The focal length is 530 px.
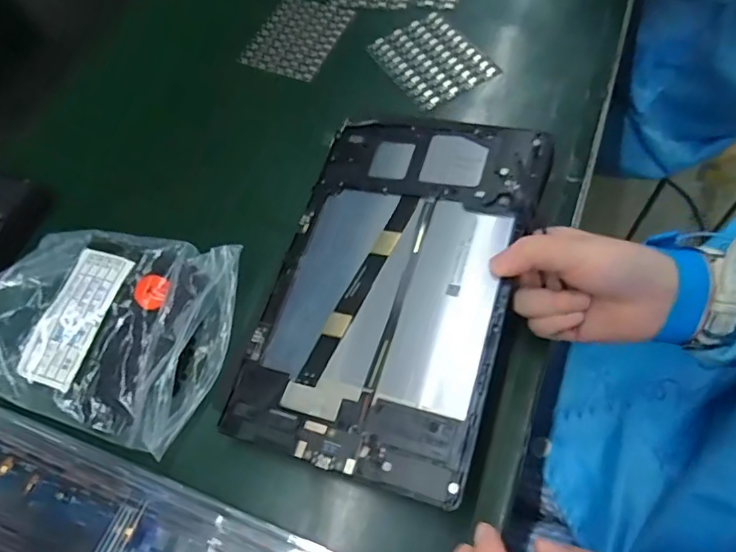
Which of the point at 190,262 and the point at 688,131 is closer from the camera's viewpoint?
the point at 190,262

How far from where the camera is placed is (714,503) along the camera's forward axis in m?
0.310

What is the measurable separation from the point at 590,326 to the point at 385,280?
126 mm

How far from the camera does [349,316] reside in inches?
12.81

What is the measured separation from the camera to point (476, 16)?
49.6 centimetres

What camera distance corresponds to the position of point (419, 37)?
493 millimetres

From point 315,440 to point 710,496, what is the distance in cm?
23.7

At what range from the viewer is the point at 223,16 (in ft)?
1.721

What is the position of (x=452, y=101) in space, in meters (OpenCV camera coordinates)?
(0.073, -0.150, 0.454)

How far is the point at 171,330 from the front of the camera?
1.147 ft

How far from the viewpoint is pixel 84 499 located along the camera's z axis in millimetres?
309

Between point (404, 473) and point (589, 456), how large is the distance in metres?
0.233

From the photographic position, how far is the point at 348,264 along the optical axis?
0.344 meters

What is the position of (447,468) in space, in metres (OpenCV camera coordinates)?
(0.041, 0.099, 0.270)

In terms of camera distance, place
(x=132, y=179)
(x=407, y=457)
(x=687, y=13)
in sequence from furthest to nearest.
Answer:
(x=132, y=179) > (x=687, y=13) > (x=407, y=457)

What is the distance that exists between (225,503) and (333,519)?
0.219 feet

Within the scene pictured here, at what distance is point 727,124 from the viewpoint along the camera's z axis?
2.174ft

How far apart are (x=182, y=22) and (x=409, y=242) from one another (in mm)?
377

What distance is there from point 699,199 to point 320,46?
103.8 cm

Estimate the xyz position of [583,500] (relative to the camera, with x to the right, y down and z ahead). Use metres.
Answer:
(0.174, 0.181, 0.424)

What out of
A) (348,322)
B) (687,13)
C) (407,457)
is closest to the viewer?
(407,457)

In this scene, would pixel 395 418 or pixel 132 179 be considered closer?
pixel 395 418

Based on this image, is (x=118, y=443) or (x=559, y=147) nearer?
(x=118, y=443)
